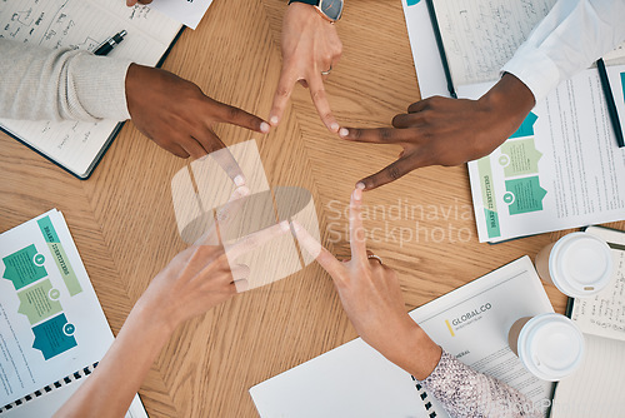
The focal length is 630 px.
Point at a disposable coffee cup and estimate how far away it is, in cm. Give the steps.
Pixel: (576, 264)
Edges: (535, 263), (613, 265)
Size in pixels = sqrt((613 - 535)^2 + (265 - 263)^2) = 78 px
True size: about 9.7 cm
Distance from the camera = focal length * true size / size in pixels = 630 * 9.7 / 78 = 78.3 cm
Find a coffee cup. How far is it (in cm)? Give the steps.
Pixel: (548, 346)
Edges: (510, 328), (581, 361)
Size in pixels = sqrt((581 - 510)^2 + (361 - 328)^2) = 78 px
True size: about 9.7 cm
Distance from the camera = focal length * true size / size in pixels = 630 * 9.7 / 78 = 78.3 cm
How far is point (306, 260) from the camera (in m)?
0.832
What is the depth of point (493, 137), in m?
0.800
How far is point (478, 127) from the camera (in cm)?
79.7
